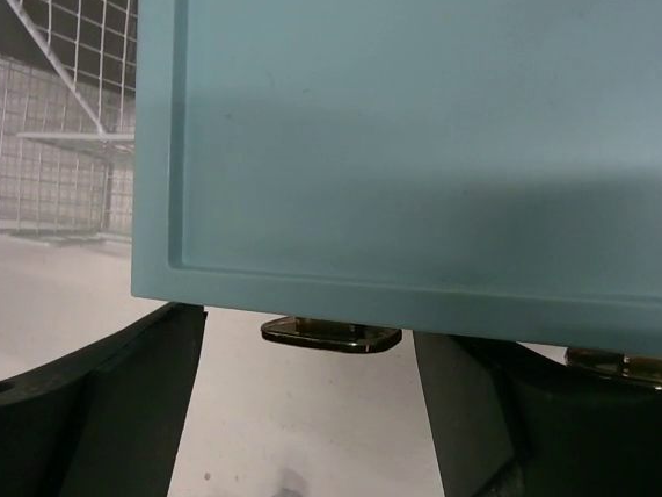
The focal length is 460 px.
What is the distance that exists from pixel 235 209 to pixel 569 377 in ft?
0.24

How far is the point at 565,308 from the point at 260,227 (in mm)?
61

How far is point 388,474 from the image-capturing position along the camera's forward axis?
24.4 cm

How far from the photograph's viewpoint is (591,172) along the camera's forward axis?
73 mm

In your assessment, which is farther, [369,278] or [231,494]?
[231,494]

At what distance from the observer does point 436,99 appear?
0.273ft

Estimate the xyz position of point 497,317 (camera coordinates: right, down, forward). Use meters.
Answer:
(0.028, 0.012, 0.079)

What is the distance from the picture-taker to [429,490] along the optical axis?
0.23 m

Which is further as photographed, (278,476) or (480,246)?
(278,476)

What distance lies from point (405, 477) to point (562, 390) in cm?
19.7

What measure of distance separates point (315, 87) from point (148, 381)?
0.07 metres

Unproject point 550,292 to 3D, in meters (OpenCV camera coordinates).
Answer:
(0.036, 0.007, 0.075)

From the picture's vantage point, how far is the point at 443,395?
0.11 metres

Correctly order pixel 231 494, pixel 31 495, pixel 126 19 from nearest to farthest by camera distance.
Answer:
pixel 31 495 → pixel 126 19 → pixel 231 494

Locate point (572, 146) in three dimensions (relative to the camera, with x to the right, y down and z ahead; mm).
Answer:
(39, -16, 74)

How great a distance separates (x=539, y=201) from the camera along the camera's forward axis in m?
0.08

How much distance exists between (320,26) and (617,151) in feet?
0.20

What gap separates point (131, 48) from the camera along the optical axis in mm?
285

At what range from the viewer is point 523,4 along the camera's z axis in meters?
0.08

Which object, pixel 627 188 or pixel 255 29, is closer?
pixel 627 188

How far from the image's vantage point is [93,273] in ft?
1.14

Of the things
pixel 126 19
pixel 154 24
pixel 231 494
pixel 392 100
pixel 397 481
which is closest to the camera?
pixel 392 100

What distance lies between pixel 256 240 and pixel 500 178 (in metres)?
0.05
